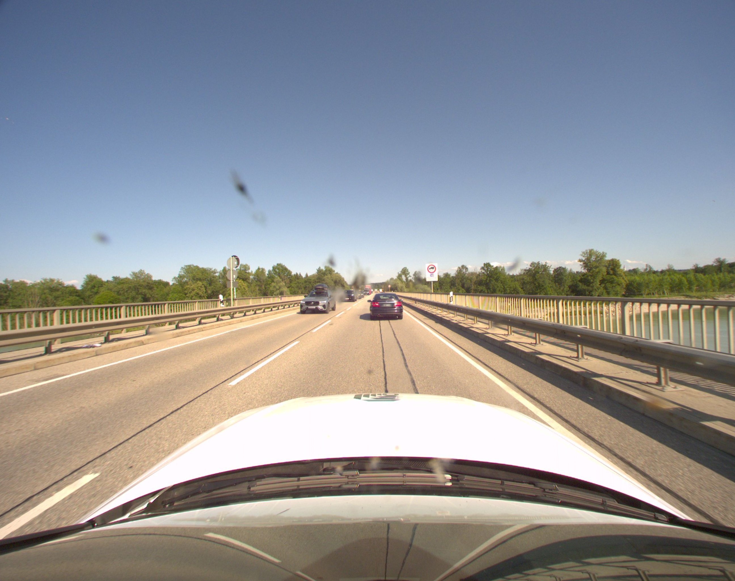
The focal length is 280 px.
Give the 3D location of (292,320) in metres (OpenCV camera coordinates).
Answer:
(-4.26, 1.68, 14.65)

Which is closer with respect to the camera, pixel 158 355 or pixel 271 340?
pixel 158 355

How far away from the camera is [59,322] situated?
746 centimetres

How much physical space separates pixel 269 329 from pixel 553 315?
10093 mm

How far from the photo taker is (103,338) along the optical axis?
7.61 m

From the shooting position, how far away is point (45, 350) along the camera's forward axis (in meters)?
6.76

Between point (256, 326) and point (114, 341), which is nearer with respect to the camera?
point (114, 341)

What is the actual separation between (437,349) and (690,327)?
14.5 ft

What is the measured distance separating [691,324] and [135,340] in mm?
12657

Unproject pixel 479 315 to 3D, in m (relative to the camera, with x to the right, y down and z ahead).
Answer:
(3.54, 0.87, 9.07)

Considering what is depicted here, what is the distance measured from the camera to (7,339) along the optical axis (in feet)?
17.6

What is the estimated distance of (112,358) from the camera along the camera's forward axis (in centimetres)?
645

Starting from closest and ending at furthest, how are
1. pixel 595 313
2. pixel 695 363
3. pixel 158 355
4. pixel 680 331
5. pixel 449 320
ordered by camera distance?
pixel 695 363 → pixel 680 331 → pixel 595 313 → pixel 158 355 → pixel 449 320

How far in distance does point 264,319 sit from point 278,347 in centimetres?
869

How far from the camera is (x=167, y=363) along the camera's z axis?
19.7ft

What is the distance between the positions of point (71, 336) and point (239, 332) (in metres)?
4.81

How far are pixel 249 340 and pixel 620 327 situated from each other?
31.1ft

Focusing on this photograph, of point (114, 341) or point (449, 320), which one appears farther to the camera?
point (449, 320)

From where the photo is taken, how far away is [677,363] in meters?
3.10

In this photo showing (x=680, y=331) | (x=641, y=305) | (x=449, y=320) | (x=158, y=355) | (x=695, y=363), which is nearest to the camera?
(x=695, y=363)

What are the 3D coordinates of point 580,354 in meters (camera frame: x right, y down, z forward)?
(3.82, 1.18, 5.05)

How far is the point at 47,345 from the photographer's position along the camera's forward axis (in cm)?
734

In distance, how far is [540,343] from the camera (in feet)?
21.2
